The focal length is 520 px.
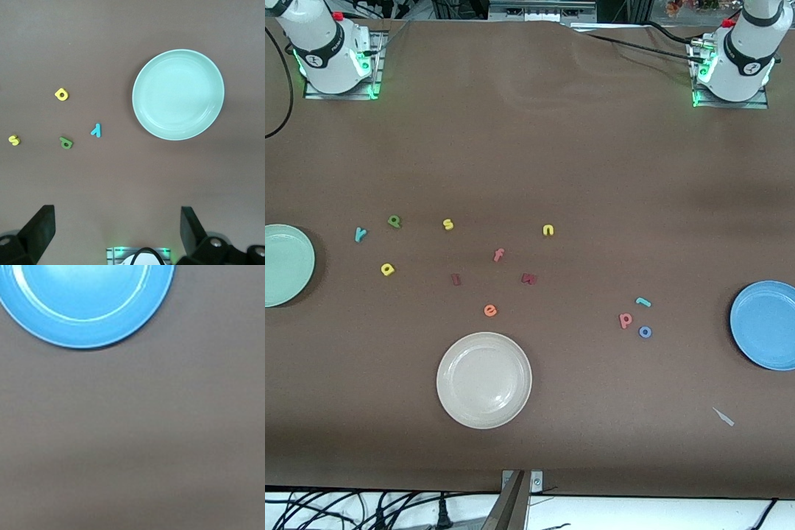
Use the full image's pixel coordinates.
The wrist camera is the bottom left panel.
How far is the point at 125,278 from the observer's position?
1.863 feet

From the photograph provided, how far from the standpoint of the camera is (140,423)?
59.5 cm

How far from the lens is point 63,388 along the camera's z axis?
1.931ft

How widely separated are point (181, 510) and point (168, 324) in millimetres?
217

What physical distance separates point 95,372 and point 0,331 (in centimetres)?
11.5

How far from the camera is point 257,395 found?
593 millimetres

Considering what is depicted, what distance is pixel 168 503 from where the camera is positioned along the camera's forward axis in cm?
60.9

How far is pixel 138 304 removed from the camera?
56.5cm

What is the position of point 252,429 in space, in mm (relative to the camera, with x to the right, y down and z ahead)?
(137, 37, 598)

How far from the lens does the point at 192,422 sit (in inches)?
23.46

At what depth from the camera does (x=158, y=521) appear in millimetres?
612

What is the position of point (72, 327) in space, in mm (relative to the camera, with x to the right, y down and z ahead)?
(-65, -76, 570)

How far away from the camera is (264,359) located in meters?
0.59

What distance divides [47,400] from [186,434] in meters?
0.16

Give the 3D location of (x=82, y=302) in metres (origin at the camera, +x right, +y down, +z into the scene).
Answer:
(-0.055, -0.104, 0.571)

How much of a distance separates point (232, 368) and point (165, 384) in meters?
0.08
